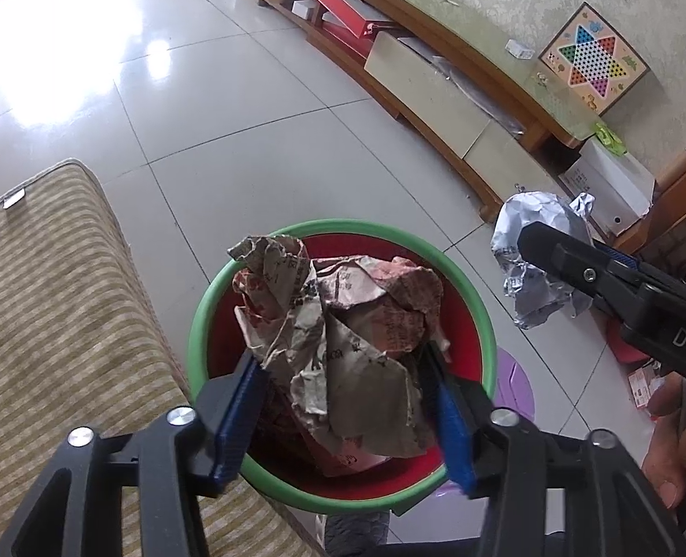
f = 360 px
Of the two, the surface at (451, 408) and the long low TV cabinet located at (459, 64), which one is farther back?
the long low TV cabinet located at (459, 64)
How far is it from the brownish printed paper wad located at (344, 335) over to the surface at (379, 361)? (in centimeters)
1.2 cm
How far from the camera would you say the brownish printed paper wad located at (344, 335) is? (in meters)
0.095 m
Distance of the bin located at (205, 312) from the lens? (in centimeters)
23.9 cm
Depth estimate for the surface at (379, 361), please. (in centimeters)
9.2 cm
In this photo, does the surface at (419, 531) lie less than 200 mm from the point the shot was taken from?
no
